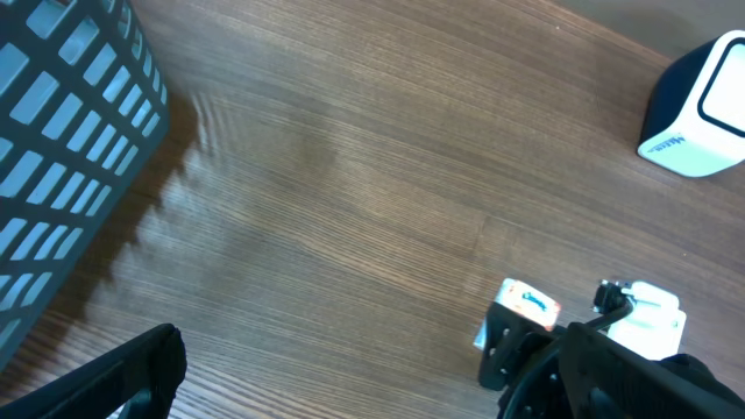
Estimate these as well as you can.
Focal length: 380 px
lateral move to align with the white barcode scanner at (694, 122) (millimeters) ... right: 318
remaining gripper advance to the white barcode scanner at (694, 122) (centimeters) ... 30.1
